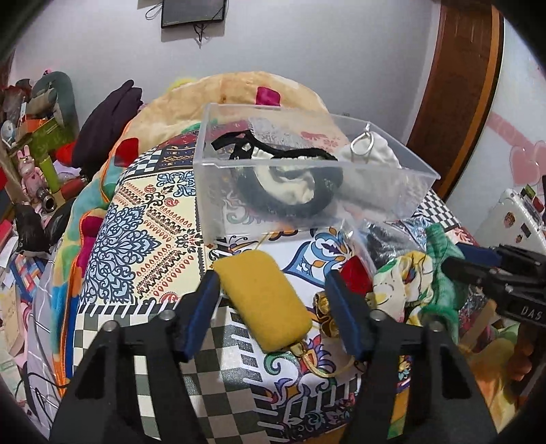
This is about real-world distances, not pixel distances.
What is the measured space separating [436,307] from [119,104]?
94.0 centimetres

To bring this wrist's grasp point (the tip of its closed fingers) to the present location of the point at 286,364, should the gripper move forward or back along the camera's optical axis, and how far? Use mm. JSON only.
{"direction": "back", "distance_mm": 22}

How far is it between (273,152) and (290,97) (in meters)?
0.523

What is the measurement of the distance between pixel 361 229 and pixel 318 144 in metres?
0.189

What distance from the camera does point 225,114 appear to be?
0.236m

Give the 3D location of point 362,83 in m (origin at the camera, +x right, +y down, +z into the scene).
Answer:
(0.753, -1.156, 1.373)

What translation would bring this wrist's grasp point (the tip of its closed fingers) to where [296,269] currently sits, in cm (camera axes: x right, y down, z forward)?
(1.9, 0.4, 3.3)

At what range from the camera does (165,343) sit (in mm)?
57

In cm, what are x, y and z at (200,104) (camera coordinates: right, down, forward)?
(-22.5, -35.8, 54.9)

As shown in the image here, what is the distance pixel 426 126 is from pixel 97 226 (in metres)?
2.446

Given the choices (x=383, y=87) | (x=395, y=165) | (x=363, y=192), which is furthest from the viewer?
(x=383, y=87)

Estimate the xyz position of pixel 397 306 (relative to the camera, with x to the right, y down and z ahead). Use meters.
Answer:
(0.070, 0.049, 0.096)

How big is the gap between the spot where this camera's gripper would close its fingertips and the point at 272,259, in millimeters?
13

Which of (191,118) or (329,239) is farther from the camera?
(191,118)

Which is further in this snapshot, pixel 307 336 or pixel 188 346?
pixel 307 336

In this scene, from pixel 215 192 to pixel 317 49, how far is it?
1.602 metres

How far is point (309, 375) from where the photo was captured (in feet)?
0.340

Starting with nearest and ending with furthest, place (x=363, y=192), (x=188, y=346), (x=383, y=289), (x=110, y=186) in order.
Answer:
(x=188, y=346), (x=383, y=289), (x=363, y=192), (x=110, y=186)

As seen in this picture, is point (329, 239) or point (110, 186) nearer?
point (329, 239)

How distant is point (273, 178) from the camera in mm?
140

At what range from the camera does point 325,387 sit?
9.7 cm

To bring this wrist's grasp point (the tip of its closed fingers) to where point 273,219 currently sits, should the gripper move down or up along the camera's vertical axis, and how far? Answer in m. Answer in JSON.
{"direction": "up", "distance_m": 0.036}

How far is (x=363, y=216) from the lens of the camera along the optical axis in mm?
204

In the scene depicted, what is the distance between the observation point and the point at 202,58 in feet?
3.322

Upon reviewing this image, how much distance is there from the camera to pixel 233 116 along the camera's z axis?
241 millimetres

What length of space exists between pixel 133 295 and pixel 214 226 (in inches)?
3.36

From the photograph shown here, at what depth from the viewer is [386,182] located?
0.170 metres
